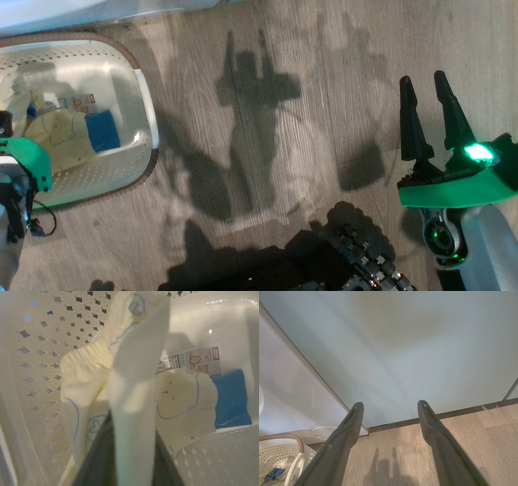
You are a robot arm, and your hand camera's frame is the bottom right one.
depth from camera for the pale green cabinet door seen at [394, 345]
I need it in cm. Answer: 20.9
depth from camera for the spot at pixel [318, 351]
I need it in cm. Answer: 20.6
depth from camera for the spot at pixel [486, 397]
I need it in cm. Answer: 35.0
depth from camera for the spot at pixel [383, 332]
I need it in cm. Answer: 19.1
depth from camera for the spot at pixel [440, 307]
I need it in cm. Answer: 17.1
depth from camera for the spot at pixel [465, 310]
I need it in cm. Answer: 17.7
